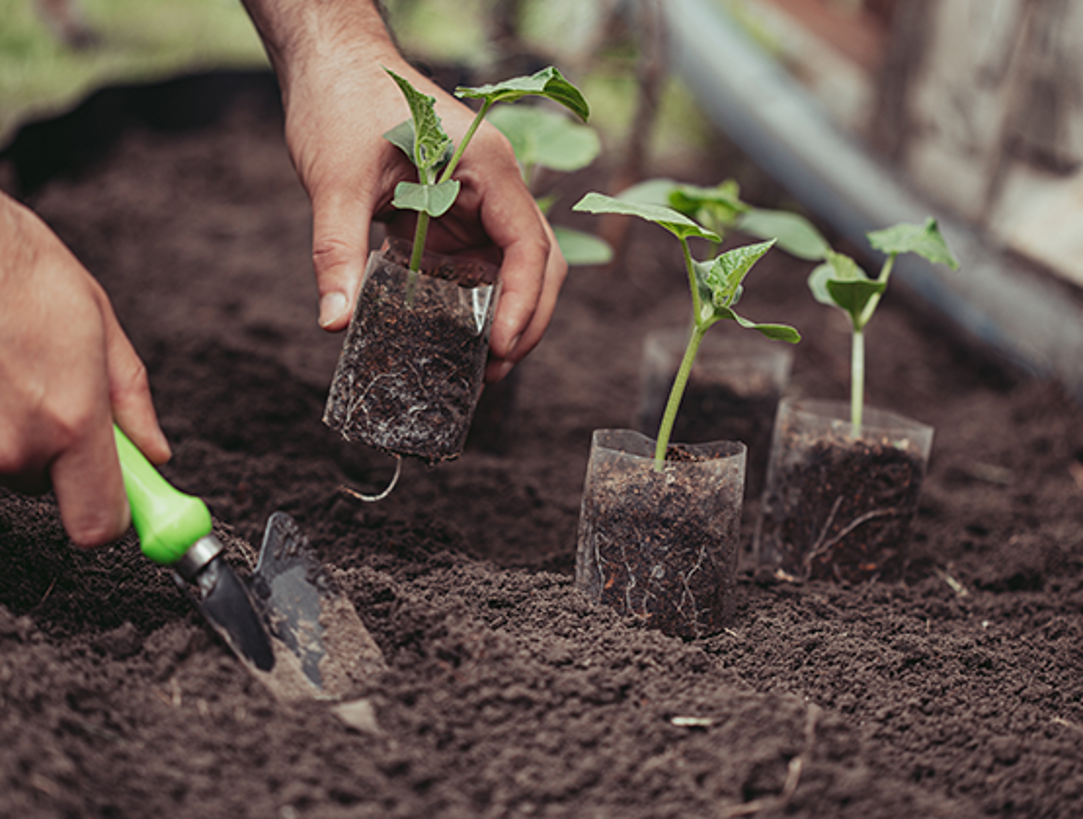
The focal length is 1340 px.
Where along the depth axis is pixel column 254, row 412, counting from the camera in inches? ~32.1 inches
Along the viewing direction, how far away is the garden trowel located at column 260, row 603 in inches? ~22.9 inches
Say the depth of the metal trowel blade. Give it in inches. ~23.0 inches
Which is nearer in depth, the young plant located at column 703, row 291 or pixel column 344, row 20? the young plant located at column 703, row 291
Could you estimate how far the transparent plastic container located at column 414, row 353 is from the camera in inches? ~25.2 inches
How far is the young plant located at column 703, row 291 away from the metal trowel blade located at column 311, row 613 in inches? ~9.1 inches
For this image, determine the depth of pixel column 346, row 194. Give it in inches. ~26.2 inches
